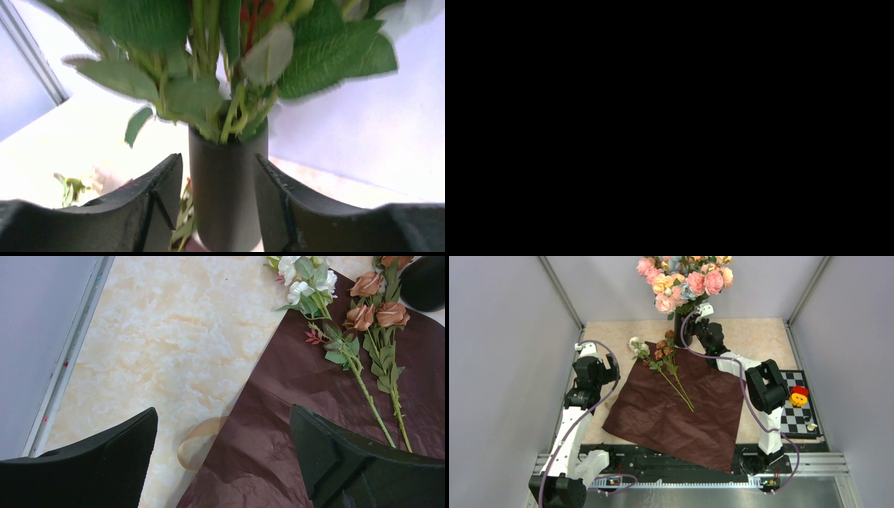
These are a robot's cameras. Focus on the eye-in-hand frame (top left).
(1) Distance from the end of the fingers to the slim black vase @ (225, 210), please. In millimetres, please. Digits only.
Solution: 121
